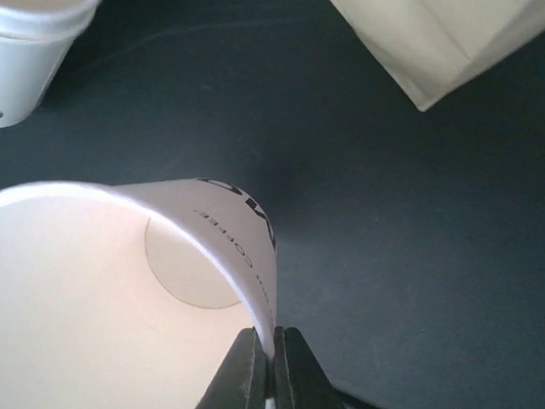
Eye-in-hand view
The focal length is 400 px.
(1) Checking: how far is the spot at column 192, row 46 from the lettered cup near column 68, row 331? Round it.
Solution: 19 centimeters.
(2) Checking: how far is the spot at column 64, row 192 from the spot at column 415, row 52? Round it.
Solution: 13 centimeters.
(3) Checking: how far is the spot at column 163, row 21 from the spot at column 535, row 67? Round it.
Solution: 22 centimeters.
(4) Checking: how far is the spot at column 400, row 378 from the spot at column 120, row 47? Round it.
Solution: 28 centimeters.
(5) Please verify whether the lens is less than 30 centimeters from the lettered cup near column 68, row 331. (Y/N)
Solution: Y.
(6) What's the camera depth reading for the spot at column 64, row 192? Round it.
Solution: 7 centimeters.
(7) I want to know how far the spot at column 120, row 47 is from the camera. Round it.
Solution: 26 centimeters.
